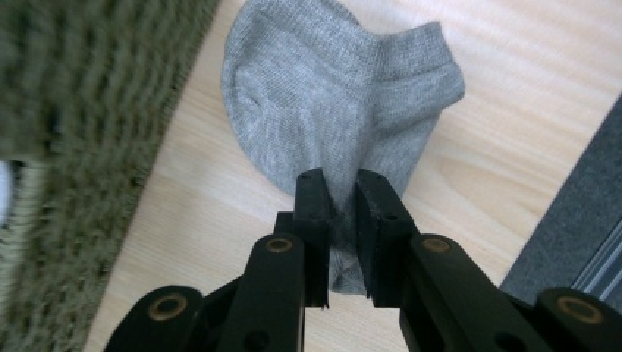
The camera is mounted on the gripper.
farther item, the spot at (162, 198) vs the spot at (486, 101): the spot at (162, 198)
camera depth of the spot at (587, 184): 79.2 cm
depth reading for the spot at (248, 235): 17.0 cm
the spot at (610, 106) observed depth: 14.3 cm
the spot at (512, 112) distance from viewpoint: 14.7 cm
